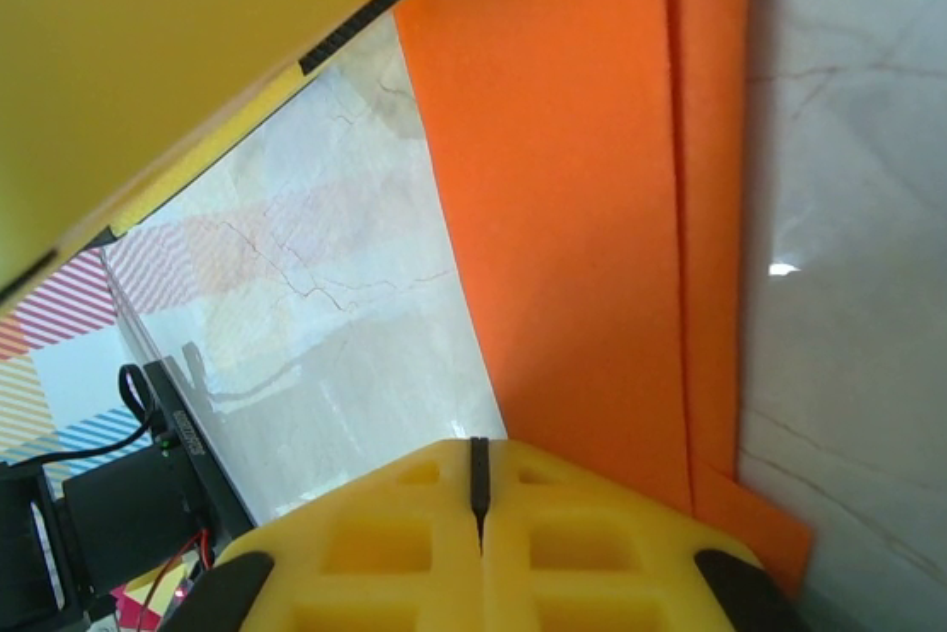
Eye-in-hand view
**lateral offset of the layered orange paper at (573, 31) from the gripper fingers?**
right: 8 mm

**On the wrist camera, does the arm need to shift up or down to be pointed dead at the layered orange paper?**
up

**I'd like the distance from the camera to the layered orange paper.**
62 mm

